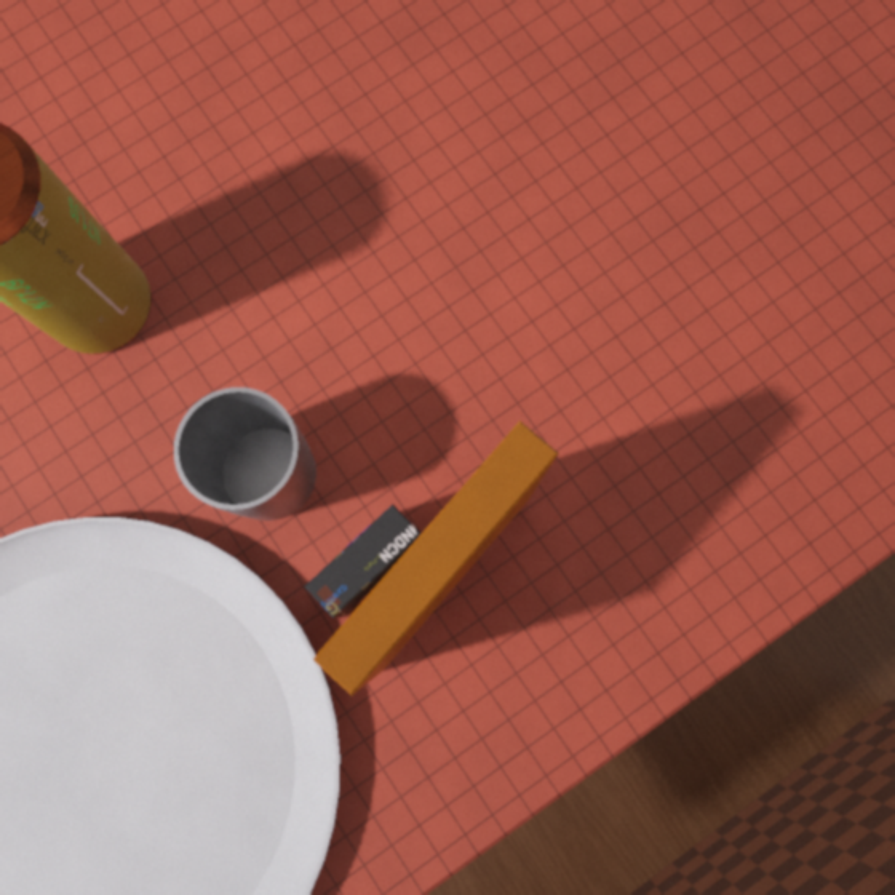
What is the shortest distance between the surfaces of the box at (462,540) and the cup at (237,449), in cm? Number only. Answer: 5.9
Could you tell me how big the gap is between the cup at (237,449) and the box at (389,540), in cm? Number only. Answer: 3.1
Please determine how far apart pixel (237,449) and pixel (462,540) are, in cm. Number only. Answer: 17.3
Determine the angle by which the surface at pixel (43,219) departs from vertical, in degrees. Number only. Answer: 0
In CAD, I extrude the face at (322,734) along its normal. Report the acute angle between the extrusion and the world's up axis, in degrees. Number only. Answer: 34
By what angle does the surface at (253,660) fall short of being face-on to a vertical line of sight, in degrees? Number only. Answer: 0
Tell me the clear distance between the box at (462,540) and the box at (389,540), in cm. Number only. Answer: 0.8
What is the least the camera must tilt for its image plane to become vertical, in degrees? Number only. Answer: 80
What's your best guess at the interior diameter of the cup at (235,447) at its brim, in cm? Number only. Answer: 4.6
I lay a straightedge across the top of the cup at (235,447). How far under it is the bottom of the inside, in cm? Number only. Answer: 6.5
